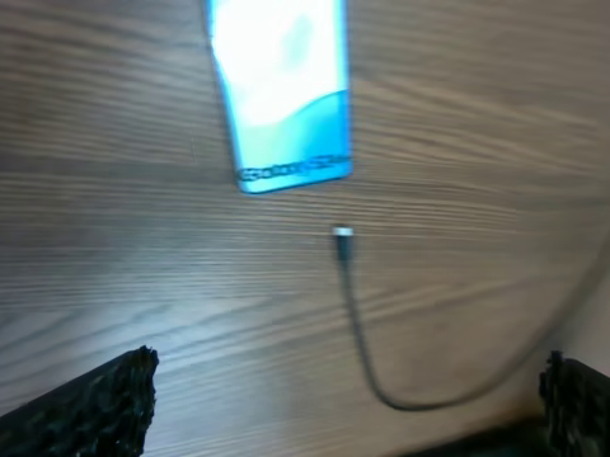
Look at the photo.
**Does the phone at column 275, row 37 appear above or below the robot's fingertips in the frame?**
above

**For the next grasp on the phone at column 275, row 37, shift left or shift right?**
left

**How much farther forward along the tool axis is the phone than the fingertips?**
18.7 centimeters

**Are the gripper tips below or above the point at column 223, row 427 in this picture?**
above

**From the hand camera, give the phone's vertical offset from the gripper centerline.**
6.7 centimeters up

